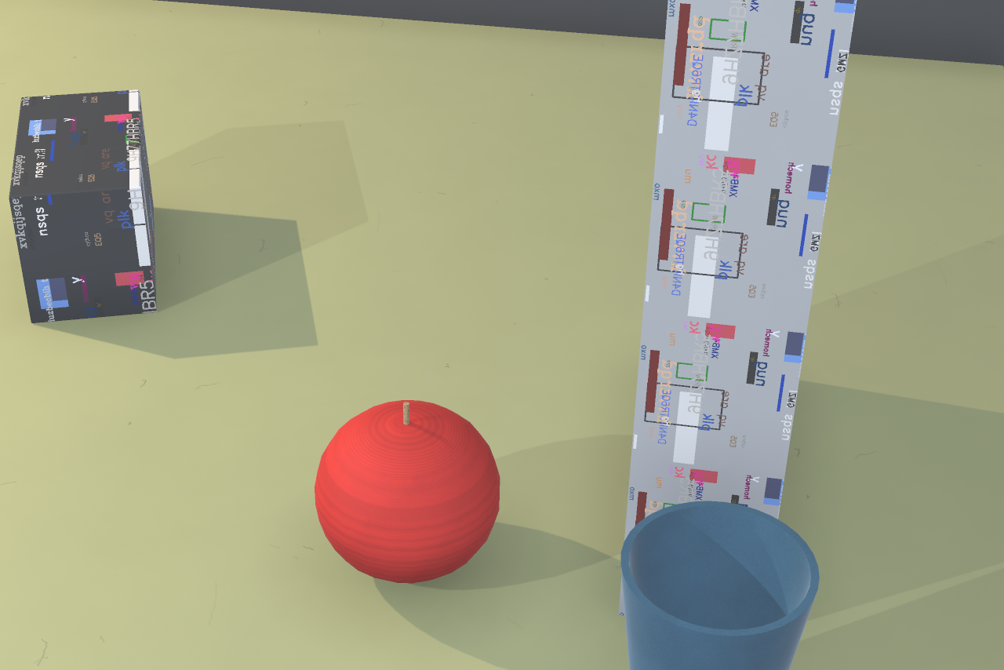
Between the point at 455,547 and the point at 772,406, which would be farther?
the point at 455,547

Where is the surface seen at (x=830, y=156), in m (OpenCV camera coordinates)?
(0.113, -0.061, 0.545)

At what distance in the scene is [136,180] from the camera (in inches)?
32.72

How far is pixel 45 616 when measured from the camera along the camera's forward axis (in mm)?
675

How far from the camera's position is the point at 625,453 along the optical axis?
0.774 metres

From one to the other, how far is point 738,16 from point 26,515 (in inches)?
16.04

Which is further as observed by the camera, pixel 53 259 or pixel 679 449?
pixel 53 259

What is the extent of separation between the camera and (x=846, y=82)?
1132 mm

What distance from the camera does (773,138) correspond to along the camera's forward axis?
54.5 centimetres

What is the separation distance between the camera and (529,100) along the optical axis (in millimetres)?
1100

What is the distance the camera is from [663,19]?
3.875ft

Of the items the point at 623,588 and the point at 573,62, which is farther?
the point at 573,62

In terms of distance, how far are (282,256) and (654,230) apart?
393mm

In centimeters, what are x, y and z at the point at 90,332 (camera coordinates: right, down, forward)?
(-22.2, -0.1, 85.3)

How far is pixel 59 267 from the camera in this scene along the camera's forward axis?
84.3 centimetres

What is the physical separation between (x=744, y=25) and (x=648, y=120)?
0.554 m

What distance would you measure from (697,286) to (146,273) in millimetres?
379
